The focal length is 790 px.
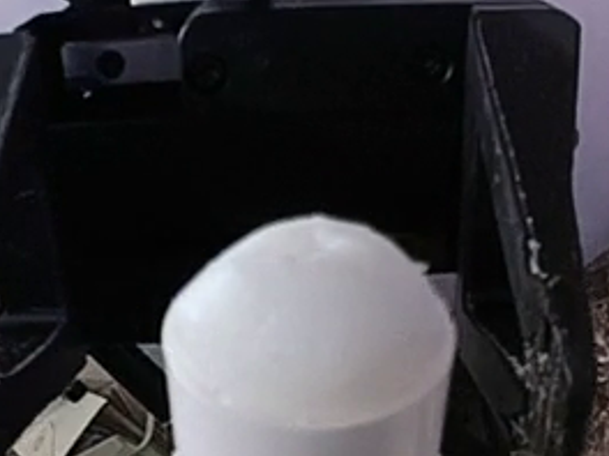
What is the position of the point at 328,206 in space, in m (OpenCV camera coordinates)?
(0.005, -0.004, 0.160)

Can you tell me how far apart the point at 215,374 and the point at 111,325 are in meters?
0.118

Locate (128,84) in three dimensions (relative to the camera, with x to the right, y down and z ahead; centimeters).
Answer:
(-3.5, -2.9, 15.4)

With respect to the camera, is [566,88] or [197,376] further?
[566,88]

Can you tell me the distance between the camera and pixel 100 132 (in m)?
0.151

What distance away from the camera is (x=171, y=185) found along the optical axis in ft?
0.510

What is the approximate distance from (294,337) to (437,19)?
103 millimetres

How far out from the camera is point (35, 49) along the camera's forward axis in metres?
0.133

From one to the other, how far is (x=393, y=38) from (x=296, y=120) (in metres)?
0.024

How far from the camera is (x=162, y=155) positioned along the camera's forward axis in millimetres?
153

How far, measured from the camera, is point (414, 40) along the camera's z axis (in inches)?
5.60

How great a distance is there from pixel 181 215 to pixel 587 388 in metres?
0.094

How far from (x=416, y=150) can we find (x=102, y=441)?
689 mm

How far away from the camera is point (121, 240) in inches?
6.25

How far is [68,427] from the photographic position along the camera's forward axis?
0.800 metres

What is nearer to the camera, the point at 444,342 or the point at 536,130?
the point at 444,342

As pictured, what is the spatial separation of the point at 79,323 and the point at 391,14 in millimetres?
88

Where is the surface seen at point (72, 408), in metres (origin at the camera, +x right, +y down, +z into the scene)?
(-0.255, 0.200, 0.834)

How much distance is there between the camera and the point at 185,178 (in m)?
0.155

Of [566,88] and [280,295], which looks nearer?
[280,295]

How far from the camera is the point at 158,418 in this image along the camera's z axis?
78.3 cm
